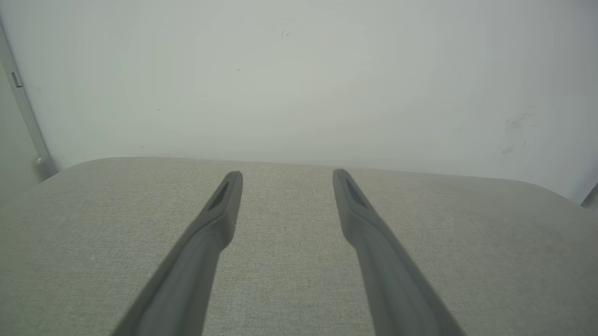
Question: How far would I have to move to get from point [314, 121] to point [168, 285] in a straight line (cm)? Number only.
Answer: 59.4

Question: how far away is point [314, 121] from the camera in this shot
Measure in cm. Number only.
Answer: 63.2

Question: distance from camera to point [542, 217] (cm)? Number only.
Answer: 38.7

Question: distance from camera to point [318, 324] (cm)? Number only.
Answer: 20.1

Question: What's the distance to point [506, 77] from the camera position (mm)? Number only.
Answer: 621

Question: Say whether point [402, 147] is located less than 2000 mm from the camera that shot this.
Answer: Yep.

